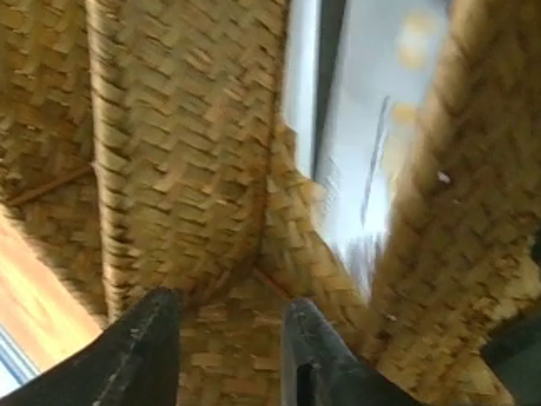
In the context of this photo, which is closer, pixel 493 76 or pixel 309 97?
pixel 493 76

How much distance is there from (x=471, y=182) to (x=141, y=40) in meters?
0.088

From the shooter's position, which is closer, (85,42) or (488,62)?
(488,62)

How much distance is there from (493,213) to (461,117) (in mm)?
41

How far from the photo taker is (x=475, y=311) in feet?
0.540

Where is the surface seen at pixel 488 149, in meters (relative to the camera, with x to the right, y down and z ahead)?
(0.034, -0.008, 0.112)

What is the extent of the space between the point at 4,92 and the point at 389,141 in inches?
5.48

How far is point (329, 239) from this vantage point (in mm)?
220

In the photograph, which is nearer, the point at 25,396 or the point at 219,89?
the point at 25,396

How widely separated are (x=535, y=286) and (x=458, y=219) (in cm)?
5.8

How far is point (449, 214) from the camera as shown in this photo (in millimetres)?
117

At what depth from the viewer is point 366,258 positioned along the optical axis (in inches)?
8.17

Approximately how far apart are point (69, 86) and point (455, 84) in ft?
0.665

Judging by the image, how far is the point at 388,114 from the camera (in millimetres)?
178

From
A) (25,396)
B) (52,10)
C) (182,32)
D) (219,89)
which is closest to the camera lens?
(25,396)

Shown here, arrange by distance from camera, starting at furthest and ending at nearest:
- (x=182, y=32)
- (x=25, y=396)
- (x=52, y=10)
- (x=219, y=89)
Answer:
1. (x=52, y=10)
2. (x=219, y=89)
3. (x=182, y=32)
4. (x=25, y=396)

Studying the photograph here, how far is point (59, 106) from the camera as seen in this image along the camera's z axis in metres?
0.268

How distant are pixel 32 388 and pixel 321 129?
0.124 m

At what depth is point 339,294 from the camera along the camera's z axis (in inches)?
9.11

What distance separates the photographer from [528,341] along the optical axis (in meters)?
0.172

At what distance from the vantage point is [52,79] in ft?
0.848

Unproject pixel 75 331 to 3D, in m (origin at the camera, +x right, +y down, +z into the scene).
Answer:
(-0.135, 0.090, 0.494)

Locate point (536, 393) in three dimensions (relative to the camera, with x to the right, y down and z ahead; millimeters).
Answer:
(65, 47, 176)
